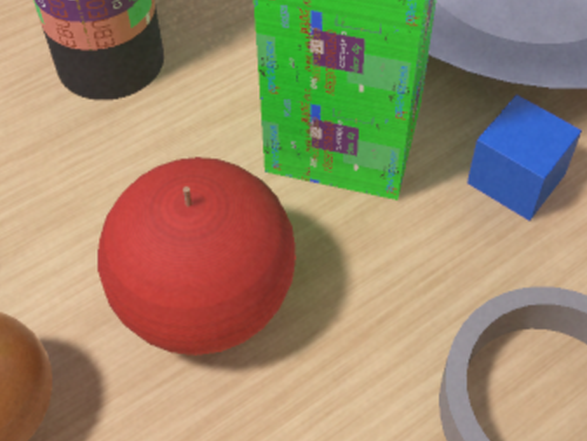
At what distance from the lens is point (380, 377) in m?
0.407

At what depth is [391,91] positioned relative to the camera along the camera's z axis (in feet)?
1.278

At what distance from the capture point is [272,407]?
1.314 ft

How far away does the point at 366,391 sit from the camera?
40.3 centimetres

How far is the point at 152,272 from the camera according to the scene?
35.8 cm
